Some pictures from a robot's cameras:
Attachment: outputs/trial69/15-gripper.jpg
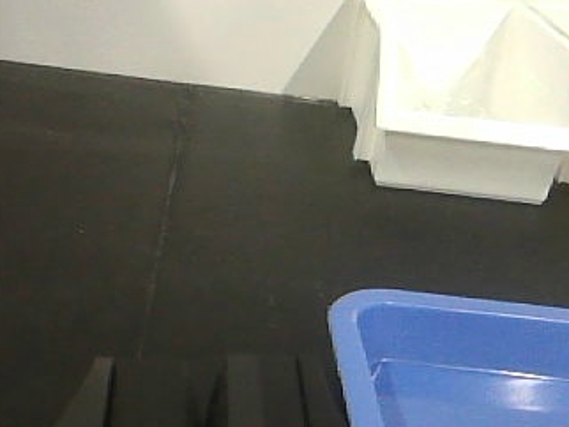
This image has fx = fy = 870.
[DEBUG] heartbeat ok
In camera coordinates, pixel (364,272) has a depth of 535 mm.
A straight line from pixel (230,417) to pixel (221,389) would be 7 mm long.
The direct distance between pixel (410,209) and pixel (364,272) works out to 102 mm.
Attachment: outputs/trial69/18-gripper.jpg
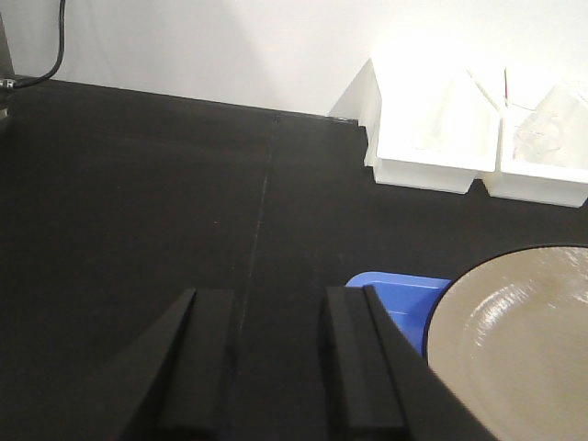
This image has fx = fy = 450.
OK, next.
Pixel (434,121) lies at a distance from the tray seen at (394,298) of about 394 mm.
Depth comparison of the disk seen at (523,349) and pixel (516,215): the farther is pixel (516,215).
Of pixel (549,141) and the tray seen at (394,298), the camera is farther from pixel (549,141).
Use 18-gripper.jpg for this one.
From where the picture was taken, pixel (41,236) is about 478 mm away.
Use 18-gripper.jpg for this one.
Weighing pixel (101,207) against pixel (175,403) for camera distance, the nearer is pixel (175,403).
